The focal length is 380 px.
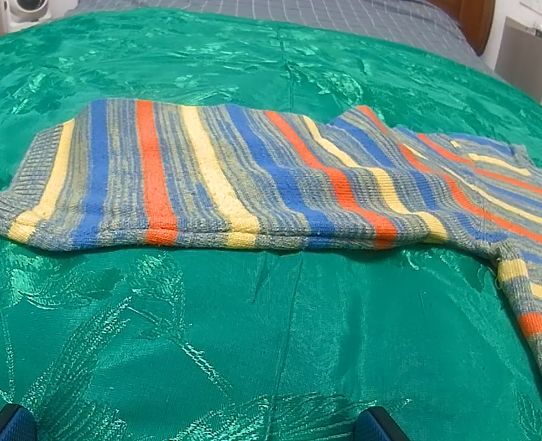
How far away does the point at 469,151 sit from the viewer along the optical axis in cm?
28.2

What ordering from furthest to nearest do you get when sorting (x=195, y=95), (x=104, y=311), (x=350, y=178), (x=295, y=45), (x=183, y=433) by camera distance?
1. (x=295, y=45)
2. (x=195, y=95)
3. (x=350, y=178)
4. (x=104, y=311)
5. (x=183, y=433)

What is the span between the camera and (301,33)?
2.143ft

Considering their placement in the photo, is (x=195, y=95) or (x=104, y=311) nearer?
(x=104, y=311)

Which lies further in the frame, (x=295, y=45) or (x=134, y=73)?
(x=295, y=45)

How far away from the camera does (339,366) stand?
0.108 metres

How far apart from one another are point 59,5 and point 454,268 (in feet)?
6.741

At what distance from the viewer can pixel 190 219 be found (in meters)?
0.140

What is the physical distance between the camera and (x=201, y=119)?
8.30 inches

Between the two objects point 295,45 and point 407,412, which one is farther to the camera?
point 295,45

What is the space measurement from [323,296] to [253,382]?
0.042 meters

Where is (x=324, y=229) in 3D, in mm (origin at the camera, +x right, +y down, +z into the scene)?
(21, 3, 147)

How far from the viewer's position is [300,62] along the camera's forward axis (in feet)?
1.347

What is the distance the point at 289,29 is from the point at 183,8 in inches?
19.28

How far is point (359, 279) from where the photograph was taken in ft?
0.455

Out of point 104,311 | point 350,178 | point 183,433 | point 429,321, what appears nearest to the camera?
point 183,433

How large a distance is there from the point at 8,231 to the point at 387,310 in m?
0.146

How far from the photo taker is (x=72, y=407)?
0.081 m

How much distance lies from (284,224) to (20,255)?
10.1 cm

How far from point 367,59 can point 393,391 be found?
0.532 m

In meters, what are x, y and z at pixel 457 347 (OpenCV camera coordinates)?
(0.069, 0.041, 0.121)

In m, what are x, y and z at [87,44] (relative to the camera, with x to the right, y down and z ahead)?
(-0.230, -0.254, 0.438)

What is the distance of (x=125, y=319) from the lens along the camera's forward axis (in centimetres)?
10.5
